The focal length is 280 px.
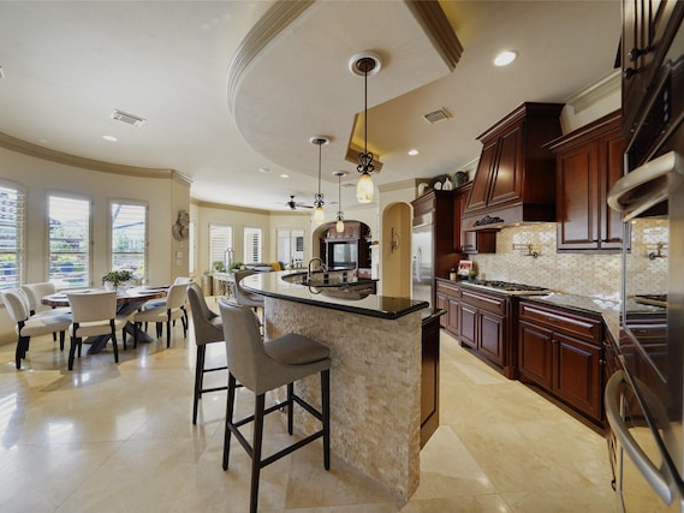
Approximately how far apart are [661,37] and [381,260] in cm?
528

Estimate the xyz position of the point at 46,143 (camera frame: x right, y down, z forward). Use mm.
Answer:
(-4314, -1647, 4008)

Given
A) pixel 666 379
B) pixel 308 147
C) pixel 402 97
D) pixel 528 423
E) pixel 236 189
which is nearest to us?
pixel 666 379

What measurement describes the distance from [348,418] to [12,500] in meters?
1.83

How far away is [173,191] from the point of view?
5.48 m

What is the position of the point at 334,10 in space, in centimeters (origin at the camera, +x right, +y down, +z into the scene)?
(-4, -125, 139)

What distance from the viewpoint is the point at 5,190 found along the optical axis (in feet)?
12.4

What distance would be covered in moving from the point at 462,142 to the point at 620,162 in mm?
1802

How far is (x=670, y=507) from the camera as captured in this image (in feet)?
1.73

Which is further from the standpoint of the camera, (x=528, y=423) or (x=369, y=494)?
(x=528, y=423)

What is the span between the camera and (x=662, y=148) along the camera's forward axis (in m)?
0.63

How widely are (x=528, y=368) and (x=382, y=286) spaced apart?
11.2 feet

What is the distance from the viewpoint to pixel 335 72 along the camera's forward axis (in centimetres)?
183

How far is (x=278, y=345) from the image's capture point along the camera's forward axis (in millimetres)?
1712

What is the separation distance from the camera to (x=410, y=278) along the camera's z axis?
5961mm

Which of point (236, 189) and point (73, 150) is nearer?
point (73, 150)

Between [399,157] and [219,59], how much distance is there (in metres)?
2.76

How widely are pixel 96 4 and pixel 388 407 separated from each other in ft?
9.86

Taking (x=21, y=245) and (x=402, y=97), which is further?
(x=21, y=245)

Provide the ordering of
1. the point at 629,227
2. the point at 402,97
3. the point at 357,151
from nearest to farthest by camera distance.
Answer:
1. the point at 629,227
2. the point at 402,97
3. the point at 357,151

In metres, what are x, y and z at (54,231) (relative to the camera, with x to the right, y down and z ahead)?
(-4.56, -0.40, 4.36)

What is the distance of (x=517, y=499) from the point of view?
58.9 inches

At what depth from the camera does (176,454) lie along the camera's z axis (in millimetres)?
1792
